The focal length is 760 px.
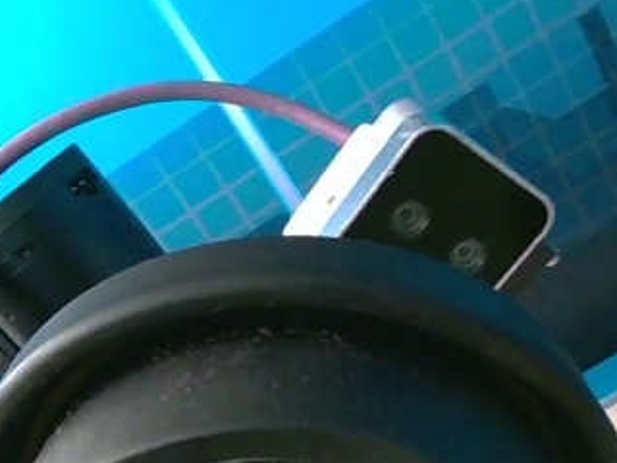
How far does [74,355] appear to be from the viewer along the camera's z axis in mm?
79

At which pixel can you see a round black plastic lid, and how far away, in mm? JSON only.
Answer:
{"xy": [280, 411], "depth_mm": 68}

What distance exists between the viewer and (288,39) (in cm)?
63.8

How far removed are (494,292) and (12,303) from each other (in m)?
0.17

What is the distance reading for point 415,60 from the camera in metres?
0.65

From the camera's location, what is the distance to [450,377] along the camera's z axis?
0.08 meters

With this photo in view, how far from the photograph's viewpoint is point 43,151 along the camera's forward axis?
0.59m

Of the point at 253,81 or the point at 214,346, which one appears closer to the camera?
the point at 214,346

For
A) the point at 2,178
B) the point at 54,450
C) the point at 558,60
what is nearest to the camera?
the point at 54,450

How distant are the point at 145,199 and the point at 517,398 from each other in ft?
1.97

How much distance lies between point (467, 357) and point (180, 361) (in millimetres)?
30

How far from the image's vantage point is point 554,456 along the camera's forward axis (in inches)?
3.36

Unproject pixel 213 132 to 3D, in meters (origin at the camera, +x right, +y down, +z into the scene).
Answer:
(-0.081, -0.083, 0.650)

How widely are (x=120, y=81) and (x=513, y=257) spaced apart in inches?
20.05

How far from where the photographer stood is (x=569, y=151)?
68.9 centimetres

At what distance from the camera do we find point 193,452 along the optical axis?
2.64 inches

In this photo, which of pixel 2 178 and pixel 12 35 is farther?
pixel 12 35

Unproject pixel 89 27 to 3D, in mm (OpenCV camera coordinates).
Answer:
(-177, -163, 618)
